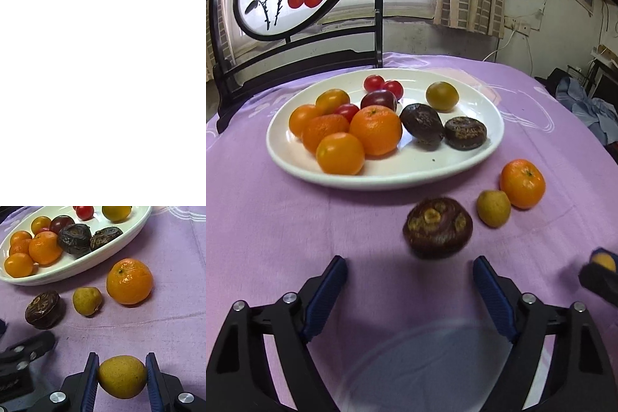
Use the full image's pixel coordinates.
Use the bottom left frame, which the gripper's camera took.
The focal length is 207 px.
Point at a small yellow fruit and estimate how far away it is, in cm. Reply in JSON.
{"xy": [86, 301], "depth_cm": 18.3}
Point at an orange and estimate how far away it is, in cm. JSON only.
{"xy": [128, 280], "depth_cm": 17.4}
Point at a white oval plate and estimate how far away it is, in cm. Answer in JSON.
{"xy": [138, 226], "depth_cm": 21.3}
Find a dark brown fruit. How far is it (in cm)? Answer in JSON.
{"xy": [44, 309], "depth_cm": 18.6}
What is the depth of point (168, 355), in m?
0.151
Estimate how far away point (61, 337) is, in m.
0.188
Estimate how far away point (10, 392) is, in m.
0.107
